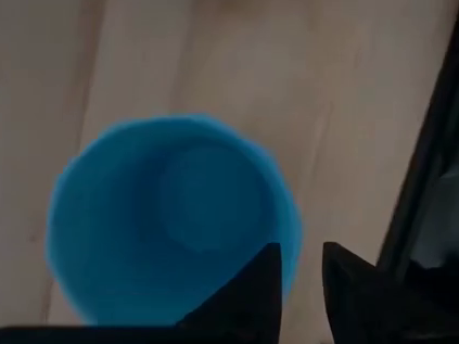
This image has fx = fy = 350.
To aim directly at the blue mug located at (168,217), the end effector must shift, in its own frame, down.
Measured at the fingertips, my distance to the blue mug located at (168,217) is 0.12 m.
